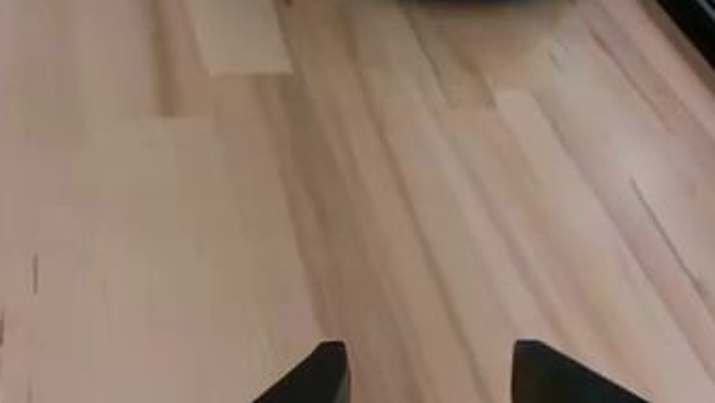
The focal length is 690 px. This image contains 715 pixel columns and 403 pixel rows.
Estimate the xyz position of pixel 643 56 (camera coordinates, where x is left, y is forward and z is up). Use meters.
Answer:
(-0.166, 0.400, 0.084)

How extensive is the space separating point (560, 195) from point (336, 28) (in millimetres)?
141

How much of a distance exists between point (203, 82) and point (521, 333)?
175 millimetres

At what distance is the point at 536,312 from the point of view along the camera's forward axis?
0.869 ft

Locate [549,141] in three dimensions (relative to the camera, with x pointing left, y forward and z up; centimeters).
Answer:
(-9.3, 33.4, 2.9)

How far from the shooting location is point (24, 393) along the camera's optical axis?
208 millimetres

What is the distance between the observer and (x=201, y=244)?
0.840ft

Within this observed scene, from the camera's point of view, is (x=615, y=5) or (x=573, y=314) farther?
(x=615, y=5)

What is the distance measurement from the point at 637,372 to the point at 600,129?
138 millimetres

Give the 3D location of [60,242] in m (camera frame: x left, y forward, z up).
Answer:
(0.104, 0.246, -0.015)

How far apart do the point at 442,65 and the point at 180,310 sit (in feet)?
0.628

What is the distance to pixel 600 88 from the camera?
372 millimetres

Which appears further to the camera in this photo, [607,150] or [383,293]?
[607,150]

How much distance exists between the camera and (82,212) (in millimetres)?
255

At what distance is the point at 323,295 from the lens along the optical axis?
0.251m

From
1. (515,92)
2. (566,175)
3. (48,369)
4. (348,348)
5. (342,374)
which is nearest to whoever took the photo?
(342,374)

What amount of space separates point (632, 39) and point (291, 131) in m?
0.229

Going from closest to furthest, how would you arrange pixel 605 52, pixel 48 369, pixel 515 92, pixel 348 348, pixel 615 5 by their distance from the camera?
pixel 48 369 < pixel 348 348 < pixel 515 92 < pixel 605 52 < pixel 615 5

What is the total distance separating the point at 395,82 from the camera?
34.0 cm

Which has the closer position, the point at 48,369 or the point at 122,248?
the point at 48,369

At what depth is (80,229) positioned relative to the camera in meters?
0.250

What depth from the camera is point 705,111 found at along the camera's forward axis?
1.235ft

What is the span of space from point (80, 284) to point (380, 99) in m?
0.160
